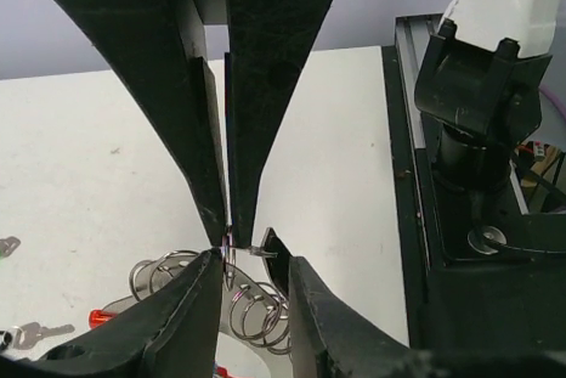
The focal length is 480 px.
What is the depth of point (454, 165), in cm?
41.7
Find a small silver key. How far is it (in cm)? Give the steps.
Pixel: (32, 332)
Edges: (13, 340), (72, 324)
Apparent span = √((72 − 13)² + (340 − 324)²) = 61 px
True span ≈ 5.2 cm
Distance = focal length × true span ÷ apparent span = 480 × 5.2 ÷ 61 = 40.9 cm
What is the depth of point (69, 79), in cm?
69.7
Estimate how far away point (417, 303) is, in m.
0.385
